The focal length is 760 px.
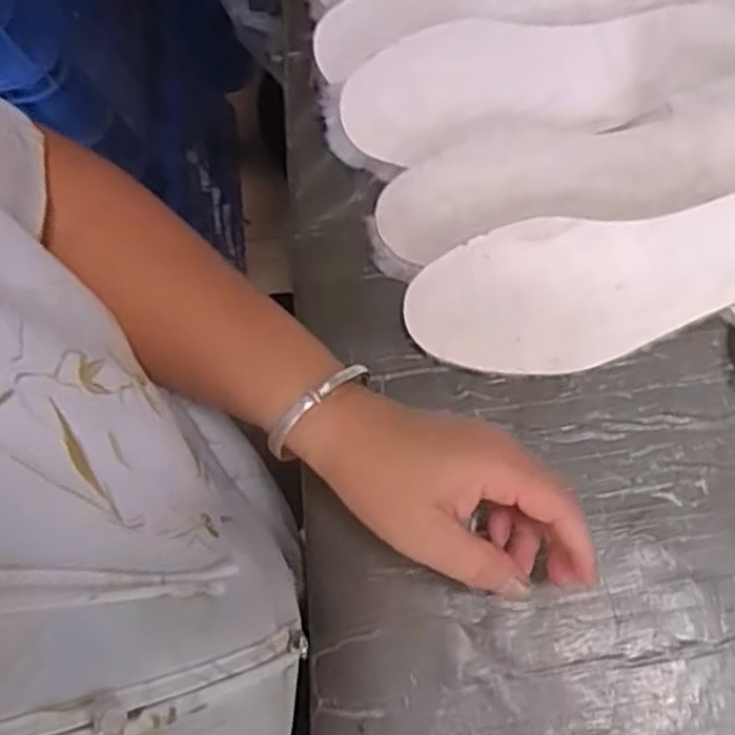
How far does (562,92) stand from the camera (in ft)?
1.576

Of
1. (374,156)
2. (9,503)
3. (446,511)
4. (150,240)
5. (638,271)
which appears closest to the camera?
(9,503)

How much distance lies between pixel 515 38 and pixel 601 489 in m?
0.292

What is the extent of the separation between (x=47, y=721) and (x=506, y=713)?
230 millimetres

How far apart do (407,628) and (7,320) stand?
0.255 meters

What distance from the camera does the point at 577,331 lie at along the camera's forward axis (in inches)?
17.12

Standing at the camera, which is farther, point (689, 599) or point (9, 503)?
point (689, 599)

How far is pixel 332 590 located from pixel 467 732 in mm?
104

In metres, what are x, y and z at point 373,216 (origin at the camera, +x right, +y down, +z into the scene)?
(0.008, -0.093, 0.482)

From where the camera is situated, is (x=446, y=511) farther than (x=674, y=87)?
No

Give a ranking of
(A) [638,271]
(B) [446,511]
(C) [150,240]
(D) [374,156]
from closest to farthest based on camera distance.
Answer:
(B) [446,511] < (C) [150,240] < (A) [638,271] < (D) [374,156]

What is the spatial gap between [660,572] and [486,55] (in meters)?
0.335

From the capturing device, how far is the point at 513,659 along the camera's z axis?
40.6 cm

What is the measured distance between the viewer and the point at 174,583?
0.302 meters

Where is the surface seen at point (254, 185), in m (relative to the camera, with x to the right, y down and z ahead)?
(-0.187, -0.325, 1.439)

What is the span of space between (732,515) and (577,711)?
139 mm

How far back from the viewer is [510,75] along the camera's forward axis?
1.585ft

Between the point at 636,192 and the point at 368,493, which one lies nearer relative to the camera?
the point at 368,493

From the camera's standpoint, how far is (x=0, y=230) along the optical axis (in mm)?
286

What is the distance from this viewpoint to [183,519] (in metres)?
0.317

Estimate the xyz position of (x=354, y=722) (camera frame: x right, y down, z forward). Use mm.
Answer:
(-4, 187, 408)

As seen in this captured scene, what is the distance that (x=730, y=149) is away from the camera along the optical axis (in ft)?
1.460

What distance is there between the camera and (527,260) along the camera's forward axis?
44.3 centimetres
